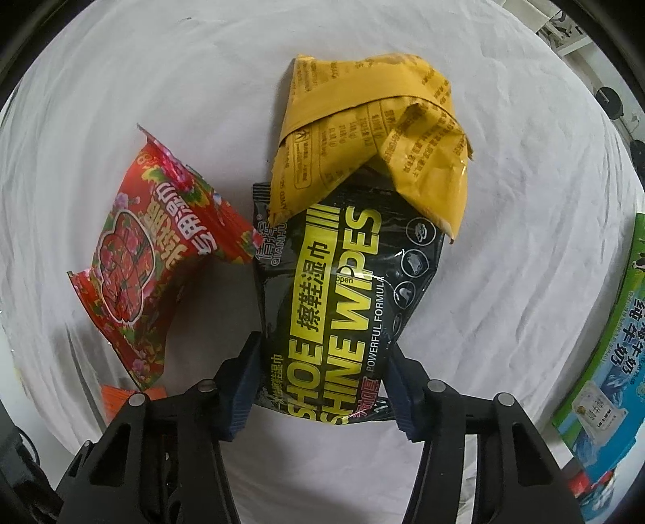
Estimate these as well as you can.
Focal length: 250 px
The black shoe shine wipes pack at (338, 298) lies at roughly 3.7 inches from the camera.
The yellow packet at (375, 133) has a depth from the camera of 2.9 inches.
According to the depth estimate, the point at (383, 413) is 4.0 inches from the camera.
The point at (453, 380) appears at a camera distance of 4.6 inches.
